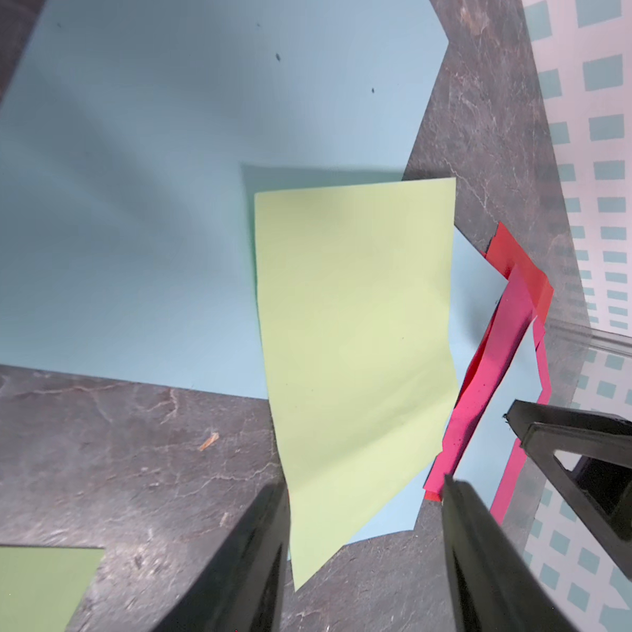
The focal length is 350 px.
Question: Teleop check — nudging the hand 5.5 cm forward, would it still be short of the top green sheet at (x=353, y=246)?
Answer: Yes.

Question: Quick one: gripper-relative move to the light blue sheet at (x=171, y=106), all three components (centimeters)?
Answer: Left 6.1 cm, up 9.1 cm, forward 6.6 cm.

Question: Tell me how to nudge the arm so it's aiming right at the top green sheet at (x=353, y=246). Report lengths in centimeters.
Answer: Left 0.3 cm, up 3.2 cm.

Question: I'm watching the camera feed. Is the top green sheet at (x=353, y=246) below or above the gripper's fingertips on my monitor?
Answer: Above.

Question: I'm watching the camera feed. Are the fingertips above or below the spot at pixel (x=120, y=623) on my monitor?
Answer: Above.

